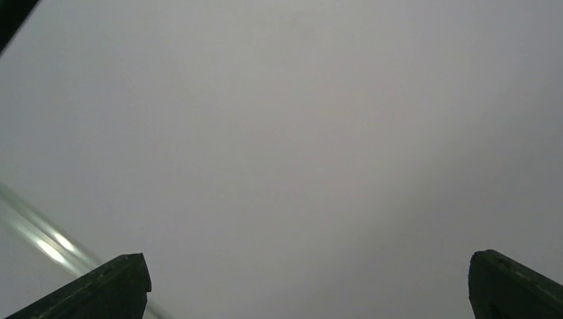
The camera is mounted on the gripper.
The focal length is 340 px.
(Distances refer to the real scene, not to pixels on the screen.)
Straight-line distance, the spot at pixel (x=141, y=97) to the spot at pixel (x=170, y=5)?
around 13.4cm

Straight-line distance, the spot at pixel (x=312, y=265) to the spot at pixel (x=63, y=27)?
around 50.5cm

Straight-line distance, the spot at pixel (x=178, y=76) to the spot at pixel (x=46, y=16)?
around 20.2cm

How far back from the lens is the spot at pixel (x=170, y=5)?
around 46.7cm

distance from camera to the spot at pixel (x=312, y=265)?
around 55.0cm

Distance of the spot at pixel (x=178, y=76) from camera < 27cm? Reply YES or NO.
NO

